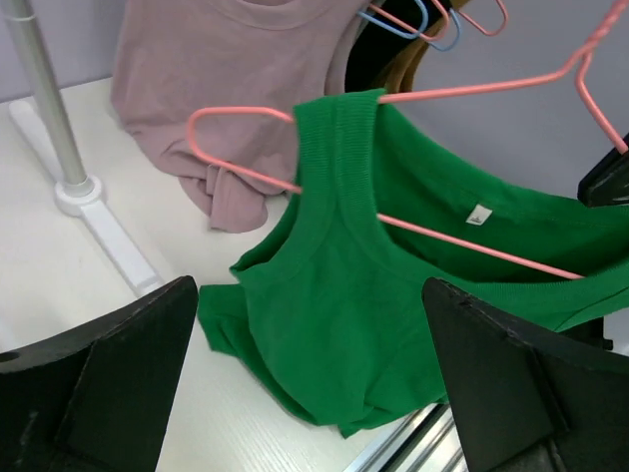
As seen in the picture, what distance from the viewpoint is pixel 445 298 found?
0.430 ft

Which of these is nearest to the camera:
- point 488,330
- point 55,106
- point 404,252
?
point 488,330

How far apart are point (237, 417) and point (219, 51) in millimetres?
433

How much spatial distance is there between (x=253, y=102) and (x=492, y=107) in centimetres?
48.5

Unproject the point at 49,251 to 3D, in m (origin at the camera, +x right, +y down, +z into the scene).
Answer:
(-0.331, 0.020, 0.483)

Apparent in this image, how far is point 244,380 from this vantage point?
456mm

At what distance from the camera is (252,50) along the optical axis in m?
0.454

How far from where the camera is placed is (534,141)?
70.3 centimetres

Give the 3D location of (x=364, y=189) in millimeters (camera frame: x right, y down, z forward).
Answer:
(30, -28, 234)

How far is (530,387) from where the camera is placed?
79 millimetres

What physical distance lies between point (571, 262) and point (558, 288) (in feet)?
0.077

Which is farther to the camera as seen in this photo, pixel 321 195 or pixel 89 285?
pixel 89 285

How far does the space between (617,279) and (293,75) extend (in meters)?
0.370

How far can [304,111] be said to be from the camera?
0.220 metres

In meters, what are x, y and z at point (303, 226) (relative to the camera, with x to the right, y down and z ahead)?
(-0.008, -0.007, 0.263)

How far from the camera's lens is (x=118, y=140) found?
604mm

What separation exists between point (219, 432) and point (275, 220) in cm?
29.9

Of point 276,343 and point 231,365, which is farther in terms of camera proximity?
point 231,365

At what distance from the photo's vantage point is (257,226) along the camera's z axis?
1.890 feet

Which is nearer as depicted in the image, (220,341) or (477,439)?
(477,439)

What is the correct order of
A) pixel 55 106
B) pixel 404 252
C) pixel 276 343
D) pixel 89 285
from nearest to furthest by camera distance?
pixel 404 252 → pixel 276 343 → pixel 55 106 → pixel 89 285

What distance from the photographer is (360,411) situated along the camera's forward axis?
42.7 cm

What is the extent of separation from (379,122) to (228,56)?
327 millimetres
